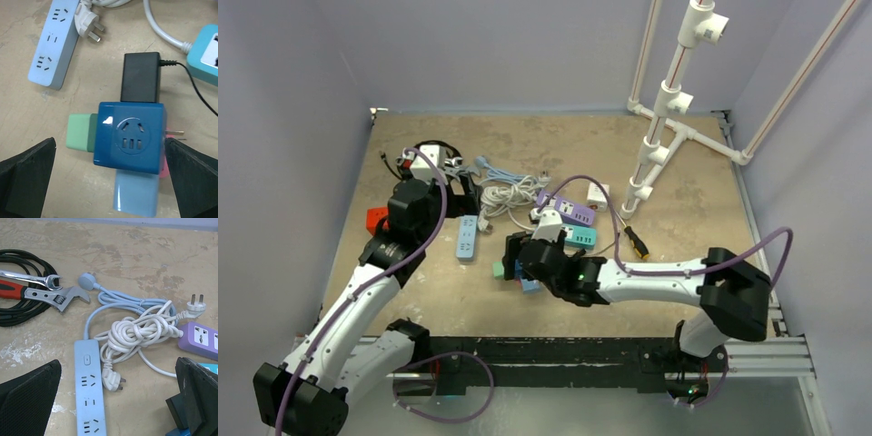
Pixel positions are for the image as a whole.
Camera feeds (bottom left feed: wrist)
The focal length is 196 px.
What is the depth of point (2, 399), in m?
0.075
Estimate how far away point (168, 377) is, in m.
0.385
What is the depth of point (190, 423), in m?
0.122
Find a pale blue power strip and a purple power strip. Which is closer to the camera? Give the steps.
Pale blue power strip: at (90, 399), depth ≈ 31.4 cm
Purple power strip: at (213, 342), depth ≈ 38.1 cm
Depths: 31.4 < 38.1
Closer to the camera: pale blue power strip
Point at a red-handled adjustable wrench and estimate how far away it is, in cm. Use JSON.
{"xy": [4, 288], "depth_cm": 36.0}
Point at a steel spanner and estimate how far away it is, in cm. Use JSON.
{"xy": [11, 274], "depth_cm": 37.8}
